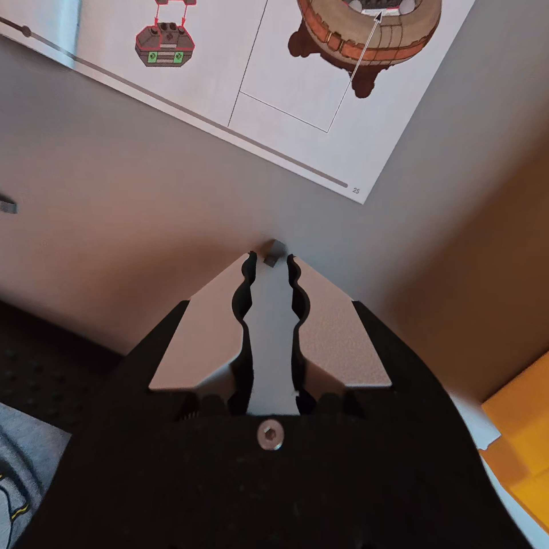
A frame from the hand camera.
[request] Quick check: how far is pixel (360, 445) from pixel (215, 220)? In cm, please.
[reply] approximately 14.5 cm
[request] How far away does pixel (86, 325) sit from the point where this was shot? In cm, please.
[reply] approximately 20.0 cm
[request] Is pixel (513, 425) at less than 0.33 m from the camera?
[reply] yes
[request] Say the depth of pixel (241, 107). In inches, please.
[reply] approximately 5.4 in
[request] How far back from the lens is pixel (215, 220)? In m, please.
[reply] approximately 0.159 m
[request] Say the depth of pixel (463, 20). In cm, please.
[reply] approximately 11.3 cm
